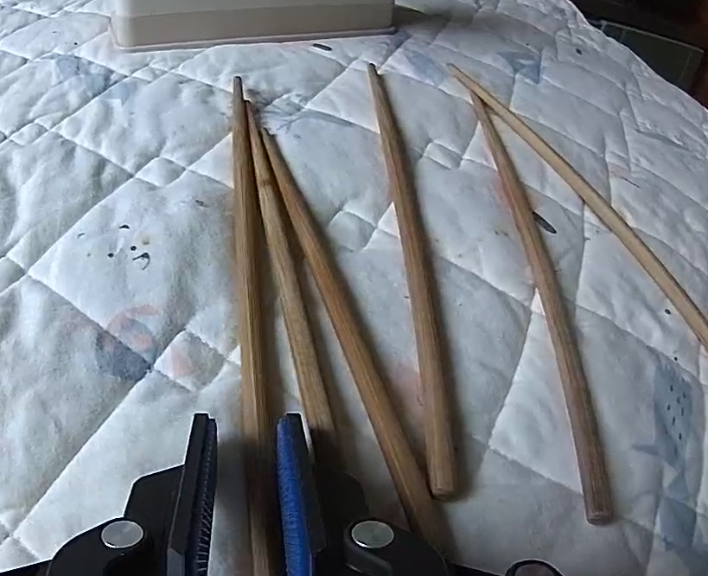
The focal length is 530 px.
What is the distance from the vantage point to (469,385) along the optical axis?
158 mm

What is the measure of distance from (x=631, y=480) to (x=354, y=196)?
0.476ft

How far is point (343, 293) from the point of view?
17.0 cm

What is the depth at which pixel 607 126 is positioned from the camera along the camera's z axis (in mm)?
319

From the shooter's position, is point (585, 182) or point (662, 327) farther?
point (585, 182)

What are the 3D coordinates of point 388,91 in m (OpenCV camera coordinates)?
(0.022, -0.108, 0.282)

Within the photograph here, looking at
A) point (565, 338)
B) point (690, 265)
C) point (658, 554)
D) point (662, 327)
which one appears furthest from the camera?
point (690, 265)

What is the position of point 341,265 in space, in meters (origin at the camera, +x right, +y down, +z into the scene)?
(-0.004, -0.008, 0.182)

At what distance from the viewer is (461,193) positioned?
0.224 meters

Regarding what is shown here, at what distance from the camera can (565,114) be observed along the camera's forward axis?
1.029 ft

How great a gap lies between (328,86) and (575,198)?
141 mm

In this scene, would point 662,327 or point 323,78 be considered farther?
point 323,78

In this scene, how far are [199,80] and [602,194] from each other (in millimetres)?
220

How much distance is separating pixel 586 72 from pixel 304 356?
375mm

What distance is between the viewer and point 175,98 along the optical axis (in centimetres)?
24.3

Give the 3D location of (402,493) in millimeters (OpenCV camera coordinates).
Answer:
(14, 51, 127)

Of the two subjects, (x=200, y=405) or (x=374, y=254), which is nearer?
(x=200, y=405)

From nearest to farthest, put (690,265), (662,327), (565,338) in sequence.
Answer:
(565,338), (662,327), (690,265)

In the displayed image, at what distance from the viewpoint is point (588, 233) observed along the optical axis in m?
0.227

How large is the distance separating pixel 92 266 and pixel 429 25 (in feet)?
1.094

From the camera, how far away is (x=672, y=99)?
401 millimetres

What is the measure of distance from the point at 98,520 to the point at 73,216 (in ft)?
0.381

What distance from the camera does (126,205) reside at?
184mm
